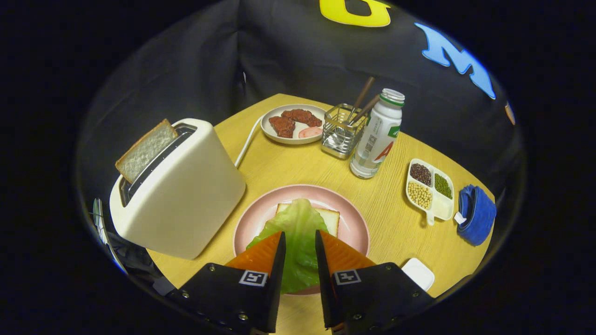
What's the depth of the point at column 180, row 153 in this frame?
129 millimetres
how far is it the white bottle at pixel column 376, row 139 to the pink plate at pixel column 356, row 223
159 millimetres
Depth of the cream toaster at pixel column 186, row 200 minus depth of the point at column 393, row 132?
-50 millimetres
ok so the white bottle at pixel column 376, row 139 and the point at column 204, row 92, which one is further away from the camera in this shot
the point at column 204, row 92
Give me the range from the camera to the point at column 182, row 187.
139 millimetres
